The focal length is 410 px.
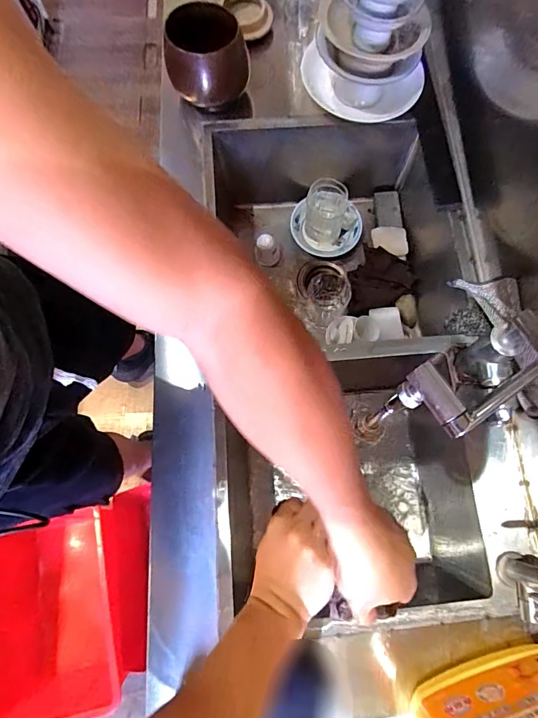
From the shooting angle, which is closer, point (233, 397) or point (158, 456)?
point (233, 397)

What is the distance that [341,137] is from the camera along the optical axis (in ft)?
2.617

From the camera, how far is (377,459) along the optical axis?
0.761 meters

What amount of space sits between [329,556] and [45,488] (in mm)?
468

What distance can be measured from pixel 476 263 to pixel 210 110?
20.90 inches

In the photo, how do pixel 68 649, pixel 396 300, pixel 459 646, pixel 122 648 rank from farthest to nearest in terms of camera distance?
1. pixel 68 649
2. pixel 122 648
3. pixel 396 300
4. pixel 459 646

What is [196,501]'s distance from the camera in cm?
54.7

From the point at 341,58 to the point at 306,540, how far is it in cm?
69.8

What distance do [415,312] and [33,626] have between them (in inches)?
56.09

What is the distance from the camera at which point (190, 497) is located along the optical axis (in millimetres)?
549

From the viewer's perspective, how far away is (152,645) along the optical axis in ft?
1.649

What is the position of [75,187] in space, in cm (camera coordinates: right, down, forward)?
(-9.0, -8.0, 20.3)

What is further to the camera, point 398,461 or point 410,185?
point 410,185

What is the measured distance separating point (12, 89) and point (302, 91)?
0.735m

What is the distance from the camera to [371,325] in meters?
0.740

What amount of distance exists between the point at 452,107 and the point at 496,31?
126mm

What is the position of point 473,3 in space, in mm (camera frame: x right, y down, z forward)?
(384, -663, 751)

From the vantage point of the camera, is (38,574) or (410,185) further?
(38,574)

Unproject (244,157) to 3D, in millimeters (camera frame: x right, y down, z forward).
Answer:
(-42, -385, 800)

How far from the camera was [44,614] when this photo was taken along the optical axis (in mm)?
1297

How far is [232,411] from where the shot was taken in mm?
319

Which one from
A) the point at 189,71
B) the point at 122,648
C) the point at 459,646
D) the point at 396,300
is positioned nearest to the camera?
the point at 459,646

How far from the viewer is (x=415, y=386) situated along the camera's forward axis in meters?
0.363
